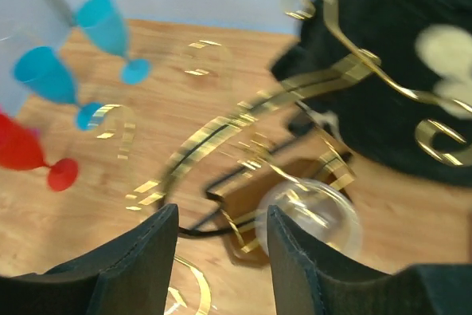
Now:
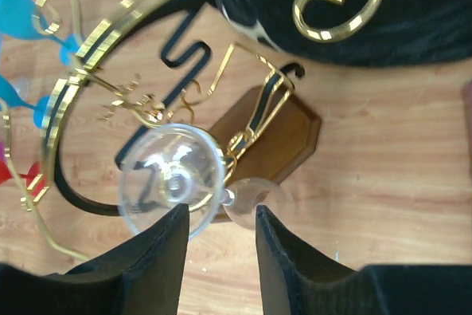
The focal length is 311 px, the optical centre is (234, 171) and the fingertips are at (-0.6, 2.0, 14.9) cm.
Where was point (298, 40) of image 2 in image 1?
[364, 138]
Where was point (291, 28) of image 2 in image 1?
[367, 129]
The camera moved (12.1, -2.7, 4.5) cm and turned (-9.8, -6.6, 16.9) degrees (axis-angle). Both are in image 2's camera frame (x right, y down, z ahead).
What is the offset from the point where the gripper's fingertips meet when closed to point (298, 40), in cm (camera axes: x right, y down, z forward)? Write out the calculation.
In image 1: (364, 138)
Lens distortion: small
Corrected for the turn = (364, 138) rotated by (9.8, 6.6, -16.9) degrees = (390, 33)
Disparity in x = 390 - 298 = 92 px
Pixels from centre = 390 - 234 = 156 px
Depth = (focal length * move right - pixels from centre * move ahead) / disparity = (311 * 12.1 - 156 * 4.5) / 92 = (3763.1 - 702) / 92 = 3061.1 / 92 = 33.3 cm
Right of the camera: about 6.9 cm
Down from the camera: about -14.2 cm
From the fingertips = (right, down, depth) - fingertips = (6.9, -14.2, 33.3) - (-0.6, 2.0, 14.9) = (7.5, -16.2, 18.4) cm
Would closing now pinch that exact spot? no
